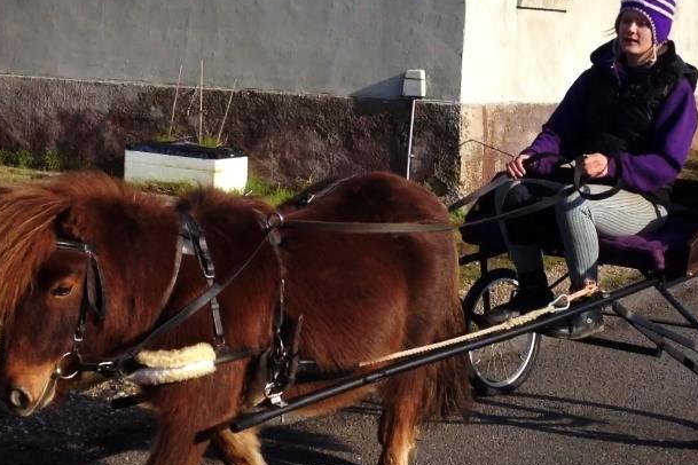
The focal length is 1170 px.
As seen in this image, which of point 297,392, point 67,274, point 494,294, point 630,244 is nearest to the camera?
point 67,274

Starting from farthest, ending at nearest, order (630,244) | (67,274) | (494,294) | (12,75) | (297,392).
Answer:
(12,75), (494,294), (630,244), (297,392), (67,274)

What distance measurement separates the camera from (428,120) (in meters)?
10.7

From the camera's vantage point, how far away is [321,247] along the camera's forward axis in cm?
424

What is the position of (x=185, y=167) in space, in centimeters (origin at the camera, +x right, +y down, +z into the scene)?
(-147, -58, 1055)

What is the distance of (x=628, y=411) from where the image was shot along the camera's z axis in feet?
19.1

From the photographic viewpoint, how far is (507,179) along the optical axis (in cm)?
537

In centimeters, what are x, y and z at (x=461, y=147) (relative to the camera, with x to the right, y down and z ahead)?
(102, -77, 1057)

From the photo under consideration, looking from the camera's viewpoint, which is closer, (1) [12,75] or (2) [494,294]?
(2) [494,294]

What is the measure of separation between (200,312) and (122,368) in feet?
1.00

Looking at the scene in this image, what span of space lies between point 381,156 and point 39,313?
7.58 meters

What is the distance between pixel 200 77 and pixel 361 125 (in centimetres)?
187

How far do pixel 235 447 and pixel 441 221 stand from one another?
4.00ft

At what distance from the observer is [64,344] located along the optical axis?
3.61 m

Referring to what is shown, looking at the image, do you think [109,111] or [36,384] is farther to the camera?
[109,111]

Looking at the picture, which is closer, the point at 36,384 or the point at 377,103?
the point at 36,384

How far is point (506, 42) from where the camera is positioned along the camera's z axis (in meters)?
11.2

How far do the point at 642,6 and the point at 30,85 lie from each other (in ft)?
28.8

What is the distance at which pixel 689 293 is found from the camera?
27.1 ft

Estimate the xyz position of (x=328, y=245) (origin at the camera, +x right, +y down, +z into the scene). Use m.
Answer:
(-0.07, 0.05, 4.26)

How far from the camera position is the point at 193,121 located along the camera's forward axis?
1178 cm

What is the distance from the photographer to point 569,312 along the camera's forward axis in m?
4.84

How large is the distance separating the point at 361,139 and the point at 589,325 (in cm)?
609
